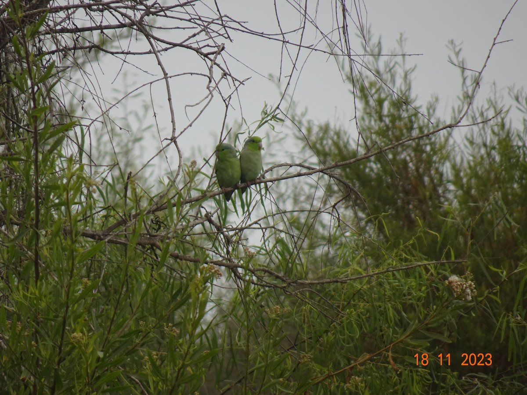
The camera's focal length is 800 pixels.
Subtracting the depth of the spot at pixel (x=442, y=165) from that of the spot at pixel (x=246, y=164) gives -49 cm.
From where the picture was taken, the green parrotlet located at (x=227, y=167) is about 168 cm away.
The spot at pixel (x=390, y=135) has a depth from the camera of 226 cm.
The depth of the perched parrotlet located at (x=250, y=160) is 172 cm.
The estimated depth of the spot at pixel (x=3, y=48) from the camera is 119 cm.
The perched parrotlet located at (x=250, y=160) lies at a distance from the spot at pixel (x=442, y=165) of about 72 cm.
